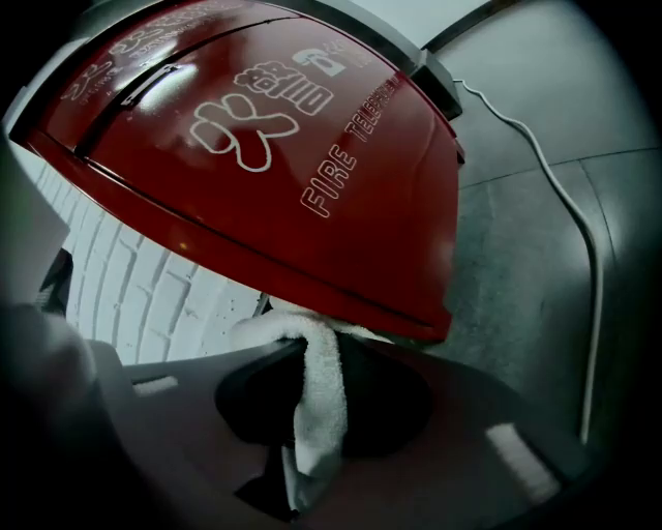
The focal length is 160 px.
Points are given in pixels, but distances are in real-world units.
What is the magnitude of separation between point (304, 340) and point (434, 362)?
7.5cm

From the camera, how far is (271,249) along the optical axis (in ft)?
0.229

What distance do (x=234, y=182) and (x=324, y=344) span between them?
0.338 feet

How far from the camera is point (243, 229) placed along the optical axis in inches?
2.53

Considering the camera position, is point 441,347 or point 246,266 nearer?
point 246,266

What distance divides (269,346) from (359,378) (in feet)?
0.181

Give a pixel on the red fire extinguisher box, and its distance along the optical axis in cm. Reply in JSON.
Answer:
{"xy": [259, 154], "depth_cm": 6.4}

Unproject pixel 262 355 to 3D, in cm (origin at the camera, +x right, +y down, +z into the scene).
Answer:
(-3.4, 4.5, 6.6)

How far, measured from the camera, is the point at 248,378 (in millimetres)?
49

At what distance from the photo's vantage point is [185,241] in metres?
0.055

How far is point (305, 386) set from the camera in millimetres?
87

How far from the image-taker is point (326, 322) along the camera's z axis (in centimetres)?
10.0

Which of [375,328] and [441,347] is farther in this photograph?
[441,347]

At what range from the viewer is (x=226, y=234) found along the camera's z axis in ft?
0.201

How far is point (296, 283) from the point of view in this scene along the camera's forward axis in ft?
0.249

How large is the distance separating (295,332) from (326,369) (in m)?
0.031

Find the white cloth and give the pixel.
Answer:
(318, 413)

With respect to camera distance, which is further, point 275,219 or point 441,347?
point 441,347

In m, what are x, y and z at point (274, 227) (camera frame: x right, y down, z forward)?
(-0.027, -0.016, 0.070)
